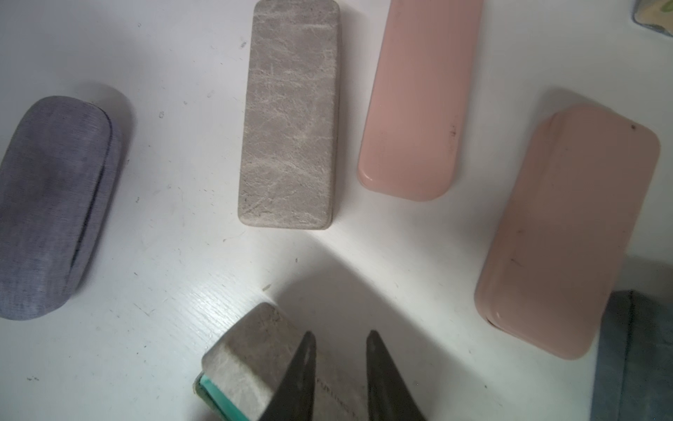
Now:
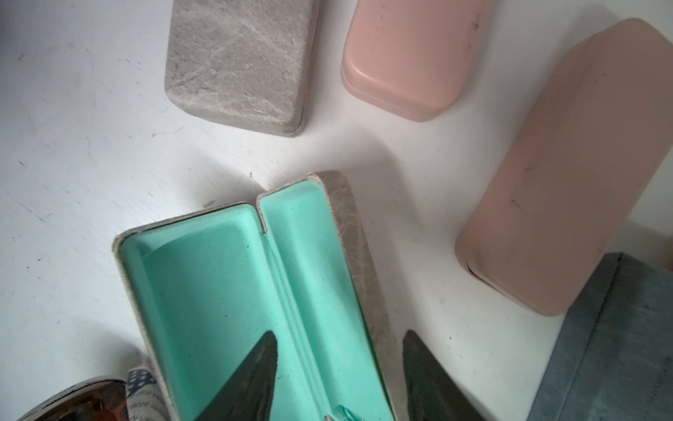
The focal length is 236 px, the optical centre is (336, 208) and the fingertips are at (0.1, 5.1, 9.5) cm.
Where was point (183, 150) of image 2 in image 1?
[245, 248]
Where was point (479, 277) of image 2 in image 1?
[498, 327]
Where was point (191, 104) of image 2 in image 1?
[256, 223]
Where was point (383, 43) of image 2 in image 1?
[386, 156]
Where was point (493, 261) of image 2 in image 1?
[506, 314]
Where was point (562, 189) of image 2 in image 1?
[554, 244]
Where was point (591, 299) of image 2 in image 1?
[615, 338]
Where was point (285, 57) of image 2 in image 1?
[317, 181]
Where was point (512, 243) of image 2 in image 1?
[520, 296]
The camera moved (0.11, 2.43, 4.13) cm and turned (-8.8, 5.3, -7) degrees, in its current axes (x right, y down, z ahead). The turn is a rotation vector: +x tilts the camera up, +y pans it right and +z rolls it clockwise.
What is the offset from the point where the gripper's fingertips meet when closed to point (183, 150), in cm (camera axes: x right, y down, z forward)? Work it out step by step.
Match in image 1: (245, 248)
Lens distortion: small, but non-square pixels can throw off triangulation
Depth by eye ≈ 14.5 cm
Right of the camera ≈ -9.4 cm
Down from the camera ≈ -3.3 cm
From the fingertips = (right, down, depth) − fingertips = (-9.4, -3.3, 14.5) − (0.1, 5.1, 9.5) = (-9.5, -8.4, 5.0) cm
Would the fingertips close on that exact spot? no
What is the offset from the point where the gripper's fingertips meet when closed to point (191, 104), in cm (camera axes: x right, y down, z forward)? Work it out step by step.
Match in image 1: (256, 223)
Lens distortion: small, but non-square pixels can throw off triangulation
Depth by eye ≈ 11.4 cm
Right of the camera ≈ -7.0 cm
Down from the camera ≈ -4.7 cm
From the fingertips = (right, down, depth) − fingertips = (-7.0, -4.7, 11.4) − (0.1, 5.1, 9.5) = (-7.1, -9.8, 1.9) cm
Would the fingertips close on that exact spot? no
